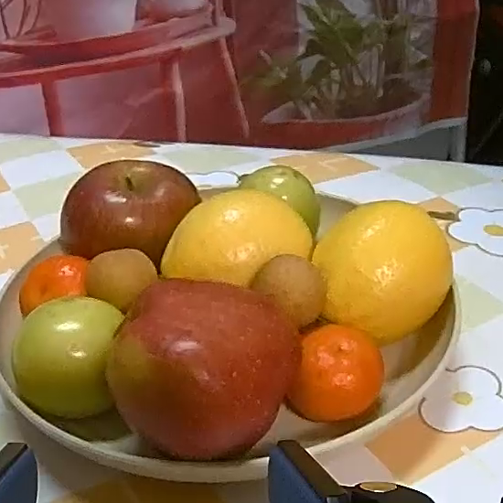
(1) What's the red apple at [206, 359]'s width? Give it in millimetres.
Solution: 54 mm
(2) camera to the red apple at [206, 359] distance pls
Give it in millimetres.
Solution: 197 mm
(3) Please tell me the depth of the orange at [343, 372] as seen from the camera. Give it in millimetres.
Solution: 230 mm
